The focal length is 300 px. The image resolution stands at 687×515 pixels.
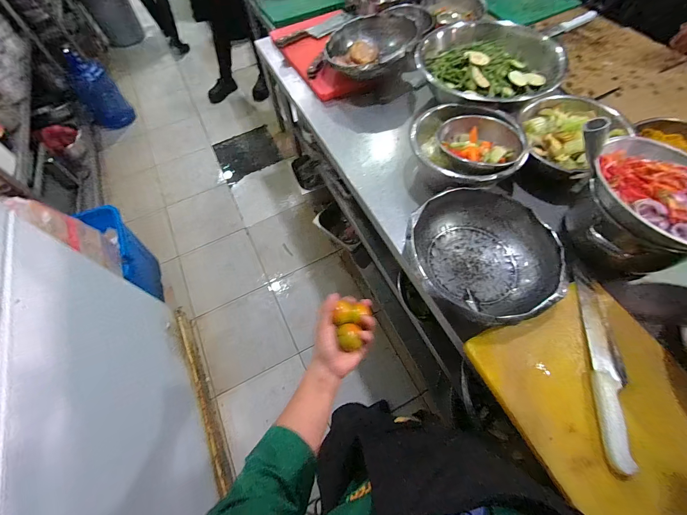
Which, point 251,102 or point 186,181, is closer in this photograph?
point 186,181

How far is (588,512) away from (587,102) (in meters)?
0.885

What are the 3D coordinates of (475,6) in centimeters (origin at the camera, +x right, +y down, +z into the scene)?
(48.0, -91.4, 109.0)

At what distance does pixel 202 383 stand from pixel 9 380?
2.700ft

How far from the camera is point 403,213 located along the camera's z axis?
70.9 centimetres

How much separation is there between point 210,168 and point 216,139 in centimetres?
28.9

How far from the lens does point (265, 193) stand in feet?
6.365

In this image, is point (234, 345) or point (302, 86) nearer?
point (302, 86)

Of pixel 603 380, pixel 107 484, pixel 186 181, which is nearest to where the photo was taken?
pixel 603 380

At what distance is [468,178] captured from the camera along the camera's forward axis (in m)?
0.626

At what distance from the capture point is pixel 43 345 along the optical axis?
66.8 centimetres

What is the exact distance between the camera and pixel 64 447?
1.972 feet

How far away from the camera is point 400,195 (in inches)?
29.41

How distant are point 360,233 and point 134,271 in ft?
3.223

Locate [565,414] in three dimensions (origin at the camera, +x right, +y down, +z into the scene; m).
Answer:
(0.360, 0.254, 0.485)

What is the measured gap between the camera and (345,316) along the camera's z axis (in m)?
0.477

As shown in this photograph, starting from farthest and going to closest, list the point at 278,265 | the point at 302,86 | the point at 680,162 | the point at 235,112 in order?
the point at 235,112 > the point at 278,265 > the point at 302,86 > the point at 680,162

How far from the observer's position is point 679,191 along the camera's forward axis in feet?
1.795

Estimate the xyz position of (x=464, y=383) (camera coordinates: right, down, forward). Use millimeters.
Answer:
(311, 323, 766)

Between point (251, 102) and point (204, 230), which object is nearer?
point (204, 230)

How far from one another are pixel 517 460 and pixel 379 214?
2.159 ft

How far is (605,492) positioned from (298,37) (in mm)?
1395

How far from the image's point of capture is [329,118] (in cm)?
89.1
